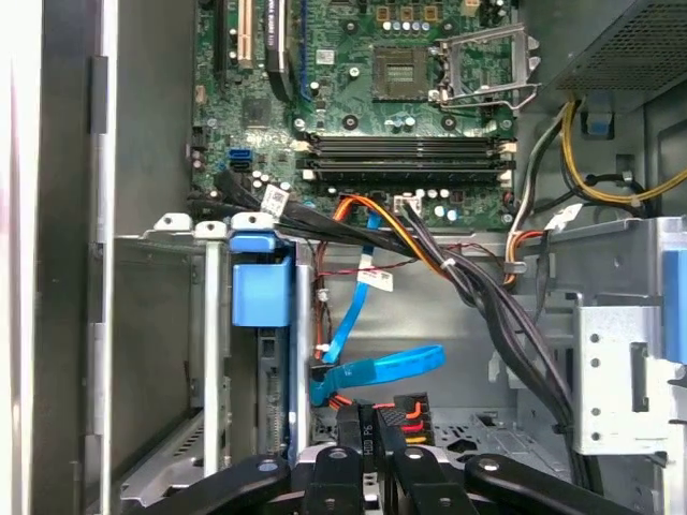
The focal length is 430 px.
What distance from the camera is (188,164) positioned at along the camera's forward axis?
1.024 ft

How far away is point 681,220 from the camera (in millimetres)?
174

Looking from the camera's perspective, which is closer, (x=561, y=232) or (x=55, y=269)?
(x=55, y=269)

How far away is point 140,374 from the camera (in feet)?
0.77

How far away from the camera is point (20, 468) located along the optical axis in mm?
335

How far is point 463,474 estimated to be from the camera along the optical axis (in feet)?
0.36

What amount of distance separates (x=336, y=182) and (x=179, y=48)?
143 millimetres

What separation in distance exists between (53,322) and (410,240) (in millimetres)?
189

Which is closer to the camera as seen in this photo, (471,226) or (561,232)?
(561,232)

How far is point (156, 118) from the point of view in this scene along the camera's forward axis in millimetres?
252

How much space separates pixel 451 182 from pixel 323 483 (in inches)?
10.30

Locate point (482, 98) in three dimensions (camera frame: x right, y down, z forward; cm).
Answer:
(10.7, -12.4, 32.0)

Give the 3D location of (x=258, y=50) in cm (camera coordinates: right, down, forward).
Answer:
(-6.4, -16.3, 32.6)

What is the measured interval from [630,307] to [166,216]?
0.20 metres

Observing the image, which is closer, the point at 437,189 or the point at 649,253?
the point at 649,253

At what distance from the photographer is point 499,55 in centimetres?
32.2

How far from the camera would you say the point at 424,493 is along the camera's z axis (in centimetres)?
9.2
